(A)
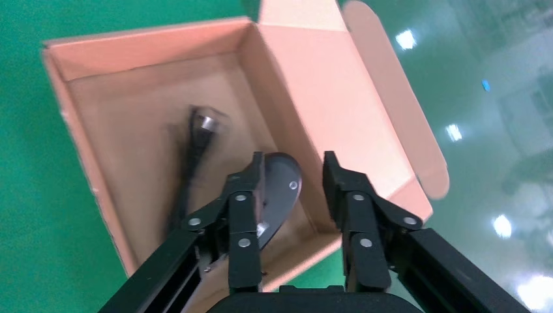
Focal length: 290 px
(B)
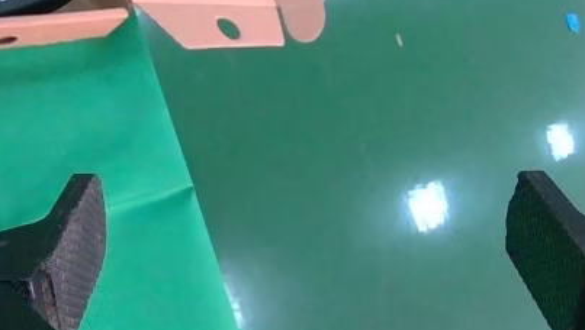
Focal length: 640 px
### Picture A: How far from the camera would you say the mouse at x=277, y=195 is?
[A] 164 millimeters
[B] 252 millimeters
[B]

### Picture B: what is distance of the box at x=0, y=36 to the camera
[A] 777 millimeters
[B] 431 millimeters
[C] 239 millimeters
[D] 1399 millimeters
[B]

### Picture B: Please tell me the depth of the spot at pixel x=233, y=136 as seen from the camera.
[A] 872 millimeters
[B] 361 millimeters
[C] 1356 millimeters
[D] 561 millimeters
[D]

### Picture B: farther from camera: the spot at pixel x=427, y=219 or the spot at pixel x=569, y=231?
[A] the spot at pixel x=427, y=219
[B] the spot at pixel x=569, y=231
[A]

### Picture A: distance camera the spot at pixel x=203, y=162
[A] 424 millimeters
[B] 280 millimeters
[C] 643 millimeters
[B]

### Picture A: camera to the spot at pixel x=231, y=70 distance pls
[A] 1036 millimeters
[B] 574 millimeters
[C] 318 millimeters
[C]

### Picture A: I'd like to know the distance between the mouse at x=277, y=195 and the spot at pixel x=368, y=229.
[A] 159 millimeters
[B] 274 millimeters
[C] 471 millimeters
[A]

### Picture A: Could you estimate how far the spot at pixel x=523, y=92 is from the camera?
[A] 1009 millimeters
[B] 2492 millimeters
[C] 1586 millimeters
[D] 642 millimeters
[D]

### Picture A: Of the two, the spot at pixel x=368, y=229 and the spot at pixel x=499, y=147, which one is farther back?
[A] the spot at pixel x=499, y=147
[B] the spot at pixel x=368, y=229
[A]

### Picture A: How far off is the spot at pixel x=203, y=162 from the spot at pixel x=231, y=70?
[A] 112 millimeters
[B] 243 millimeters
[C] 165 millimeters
[A]

